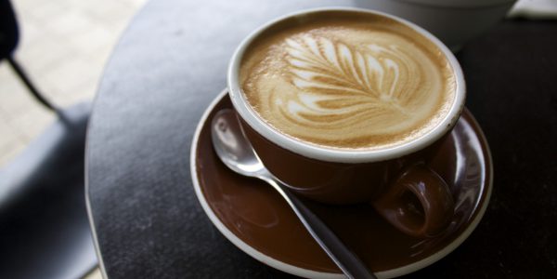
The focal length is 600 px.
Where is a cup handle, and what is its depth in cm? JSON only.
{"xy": [417, 203], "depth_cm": 28.2}
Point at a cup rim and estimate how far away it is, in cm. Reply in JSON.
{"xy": [343, 152], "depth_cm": 25.7}
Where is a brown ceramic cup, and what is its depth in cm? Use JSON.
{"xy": [359, 168], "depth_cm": 25.9}
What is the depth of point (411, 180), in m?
0.26
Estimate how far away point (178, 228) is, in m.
0.29
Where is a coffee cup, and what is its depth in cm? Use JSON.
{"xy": [352, 111], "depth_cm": 29.1}
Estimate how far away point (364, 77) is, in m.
0.31
